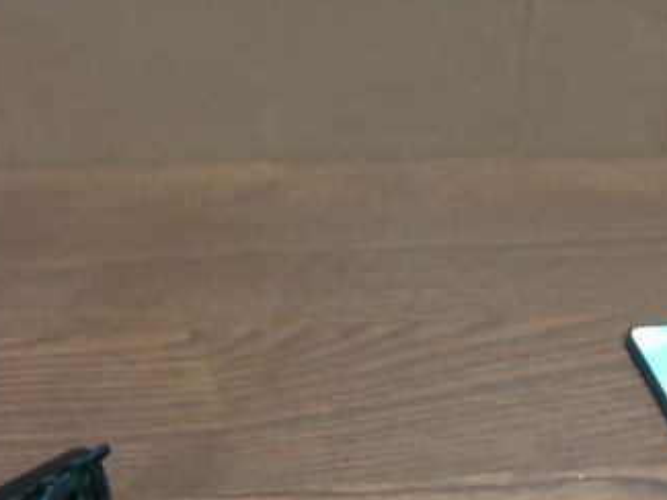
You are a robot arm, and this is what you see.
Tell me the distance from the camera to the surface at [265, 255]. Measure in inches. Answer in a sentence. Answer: The distance from the camera to the surface at [265, 255] is 18.9 inches.
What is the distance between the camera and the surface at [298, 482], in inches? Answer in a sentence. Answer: The surface at [298, 482] lies at roughly 12.0 inches from the camera.
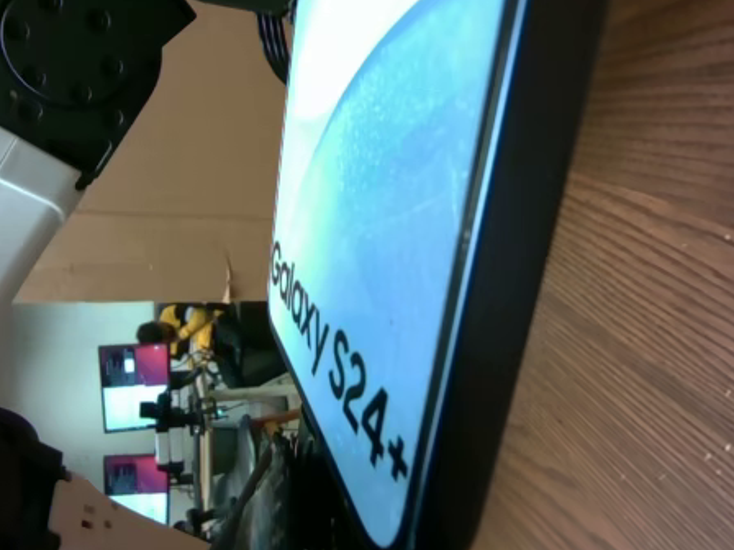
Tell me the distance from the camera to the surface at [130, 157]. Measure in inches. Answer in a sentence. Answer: The distance from the camera to the surface at [130, 157] is 30.7 inches.
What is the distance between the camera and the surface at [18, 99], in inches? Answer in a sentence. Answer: The surface at [18, 99] lies at roughly 6.3 inches from the camera.
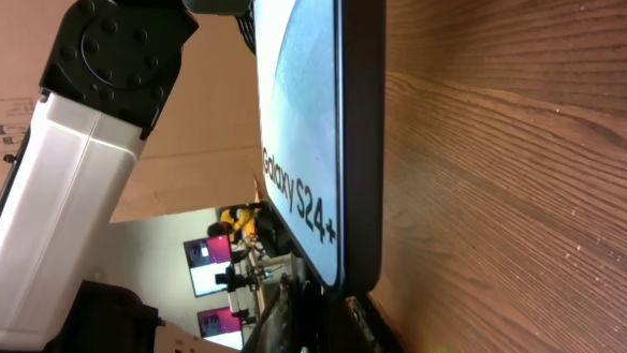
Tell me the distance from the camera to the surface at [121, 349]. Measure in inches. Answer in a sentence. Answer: The distance from the camera to the surface at [121, 349] is 11.4 inches.
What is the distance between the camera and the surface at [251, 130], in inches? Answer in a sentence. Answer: The surface at [251, 130] lies at roughly 34.2 inches from the camera.
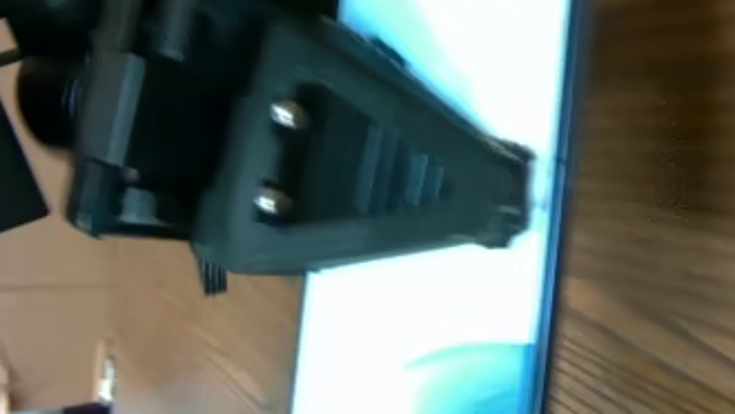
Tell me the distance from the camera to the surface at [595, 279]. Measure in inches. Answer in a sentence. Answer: The distance from the camera to the surface at [595, 279] is 9.5 inches.
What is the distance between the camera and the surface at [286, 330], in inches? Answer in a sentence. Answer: The surface at [286, 330] lies at roughly 18.5 inches from the camera.
